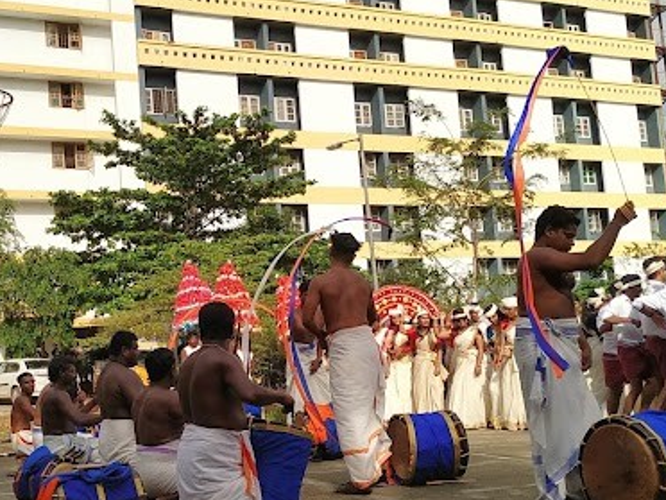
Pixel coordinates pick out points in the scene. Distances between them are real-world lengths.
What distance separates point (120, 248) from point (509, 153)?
2503 cm

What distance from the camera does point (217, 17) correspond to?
145 feet

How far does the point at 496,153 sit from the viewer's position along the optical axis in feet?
151

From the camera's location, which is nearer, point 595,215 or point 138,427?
point 138,427

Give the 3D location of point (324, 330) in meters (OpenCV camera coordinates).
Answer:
(-0.07, 0.69, 9.41)

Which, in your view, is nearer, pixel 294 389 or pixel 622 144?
pixel 294 389

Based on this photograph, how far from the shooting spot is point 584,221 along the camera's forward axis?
53372 mm

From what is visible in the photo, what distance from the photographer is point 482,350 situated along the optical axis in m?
17.0

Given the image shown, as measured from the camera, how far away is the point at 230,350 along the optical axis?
685cm

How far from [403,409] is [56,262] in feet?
59.1

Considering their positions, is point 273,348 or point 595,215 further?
point 595,215

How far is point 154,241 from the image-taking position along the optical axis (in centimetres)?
3132

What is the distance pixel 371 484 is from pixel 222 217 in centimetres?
2439

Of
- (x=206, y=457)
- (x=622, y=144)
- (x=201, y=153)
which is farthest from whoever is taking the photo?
(x=622, y=144)

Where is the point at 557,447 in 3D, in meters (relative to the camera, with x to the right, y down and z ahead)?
(1.39, 1.23, 7.02)

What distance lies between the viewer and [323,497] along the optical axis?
9.04m

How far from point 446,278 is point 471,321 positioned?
25.6 m

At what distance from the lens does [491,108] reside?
168 feet

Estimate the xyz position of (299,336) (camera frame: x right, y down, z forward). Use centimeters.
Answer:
(-36, 91, 1165)

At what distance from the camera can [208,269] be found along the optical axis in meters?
28.3

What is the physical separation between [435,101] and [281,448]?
142ft

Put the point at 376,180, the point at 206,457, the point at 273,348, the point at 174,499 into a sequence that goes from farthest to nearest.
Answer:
1. the point at 376,180
2. the point at 273,348
3. the point at 174,499
4. the point at 206,457

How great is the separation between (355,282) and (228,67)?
35762 millimetres
